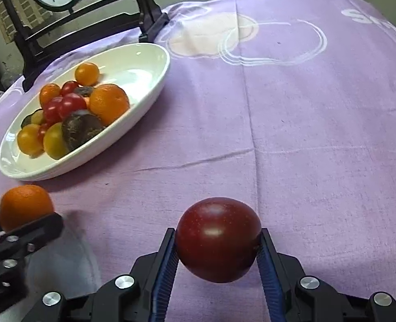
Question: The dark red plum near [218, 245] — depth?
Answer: 3.8 inches

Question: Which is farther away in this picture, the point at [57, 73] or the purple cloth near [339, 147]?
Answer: The point at [57, 73]

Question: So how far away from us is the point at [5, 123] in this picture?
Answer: 15.1 inches

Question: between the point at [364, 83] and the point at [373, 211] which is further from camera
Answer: The point at [364, 83]

